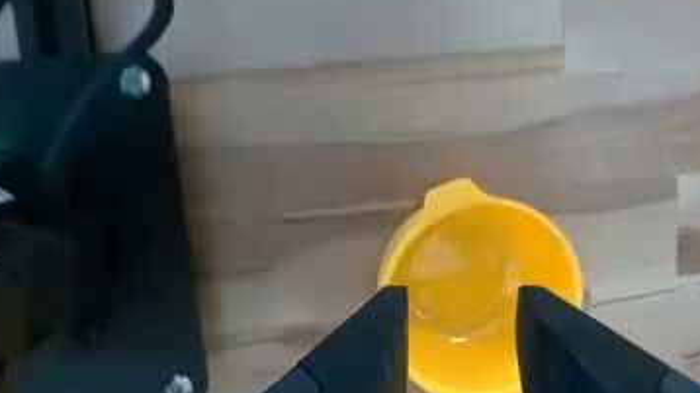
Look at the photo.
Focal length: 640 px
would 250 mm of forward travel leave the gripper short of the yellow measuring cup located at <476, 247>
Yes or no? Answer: no
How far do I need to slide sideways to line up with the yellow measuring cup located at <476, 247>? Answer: Should be 0.013 m to the right.
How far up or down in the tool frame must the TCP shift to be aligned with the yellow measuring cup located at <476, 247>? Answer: You'd move 0.040 m down.
